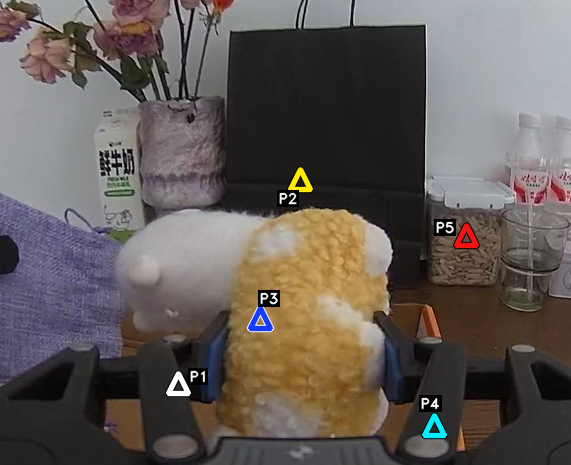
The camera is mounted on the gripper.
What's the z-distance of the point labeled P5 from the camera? 506 mm
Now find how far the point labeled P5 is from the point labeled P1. 497 mm
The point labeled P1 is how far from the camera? 76 mm
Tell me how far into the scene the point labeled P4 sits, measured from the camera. 62 mm
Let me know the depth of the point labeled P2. 536 mm
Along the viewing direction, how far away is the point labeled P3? 120 mm
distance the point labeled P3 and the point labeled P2 426 mm
